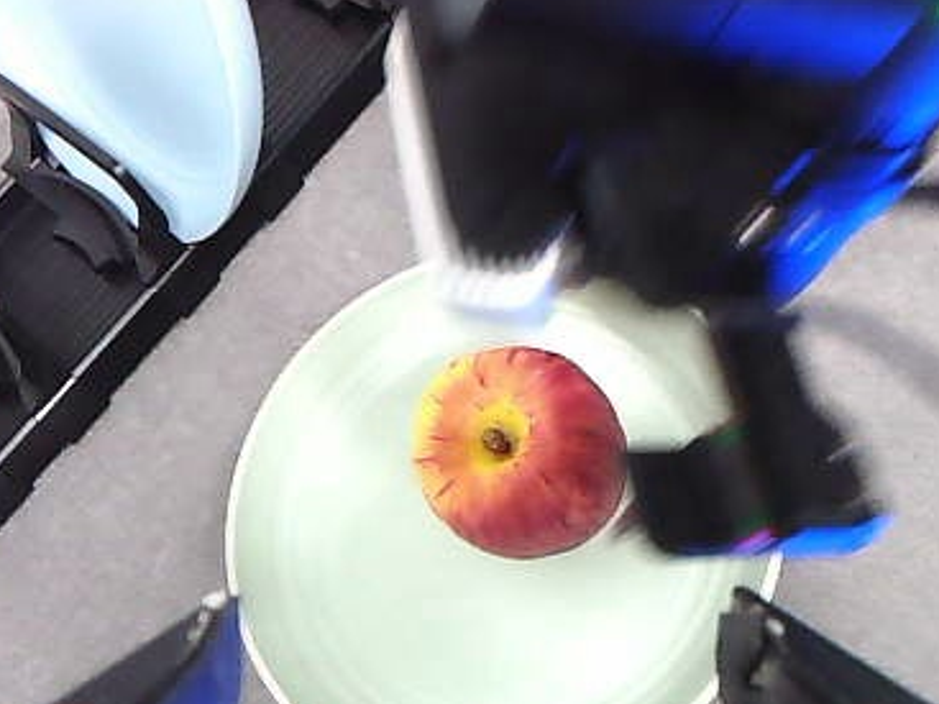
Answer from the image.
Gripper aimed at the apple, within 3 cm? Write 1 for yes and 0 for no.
0
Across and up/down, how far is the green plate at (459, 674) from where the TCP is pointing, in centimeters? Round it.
1 cm to the left; 16 cm down
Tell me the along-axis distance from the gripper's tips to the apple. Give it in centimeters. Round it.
about 18 cm
